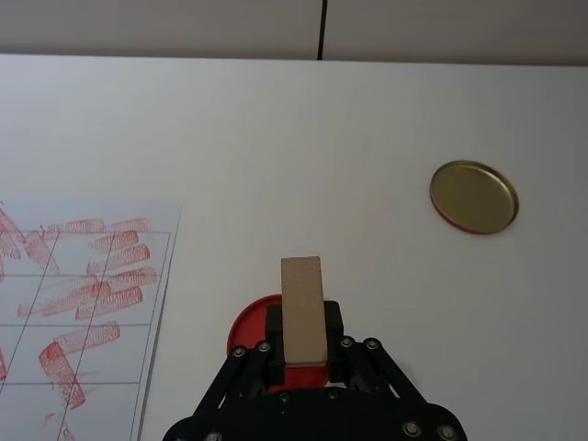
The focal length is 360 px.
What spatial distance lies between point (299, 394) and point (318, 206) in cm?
16.9

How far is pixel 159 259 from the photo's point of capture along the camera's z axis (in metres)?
0.25

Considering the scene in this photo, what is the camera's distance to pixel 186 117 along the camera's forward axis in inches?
12.01

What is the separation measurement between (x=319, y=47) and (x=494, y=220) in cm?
23.1

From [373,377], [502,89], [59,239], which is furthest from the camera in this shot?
[502,89]

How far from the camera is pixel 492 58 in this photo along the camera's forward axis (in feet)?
1.22

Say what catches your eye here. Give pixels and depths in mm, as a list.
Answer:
- stamp [303,310]: 154 mm
- gold lid [473,196]: 276 mm

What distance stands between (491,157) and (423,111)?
2.74 inches

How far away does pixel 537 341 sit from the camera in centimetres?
22.7

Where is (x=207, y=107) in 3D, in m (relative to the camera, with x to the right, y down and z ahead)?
(-0.073, -0.098, 0.310)

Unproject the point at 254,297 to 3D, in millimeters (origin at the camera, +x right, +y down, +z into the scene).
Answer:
(-25, 50, 236)

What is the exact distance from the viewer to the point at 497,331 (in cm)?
22.9

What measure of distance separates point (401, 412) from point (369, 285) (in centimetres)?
13.5

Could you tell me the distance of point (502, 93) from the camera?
33.3 cm

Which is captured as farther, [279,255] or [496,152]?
[496,152]

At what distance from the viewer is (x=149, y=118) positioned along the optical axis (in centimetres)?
30.3

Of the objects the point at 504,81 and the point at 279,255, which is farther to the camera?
the point at 504,81

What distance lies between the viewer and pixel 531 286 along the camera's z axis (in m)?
0.25
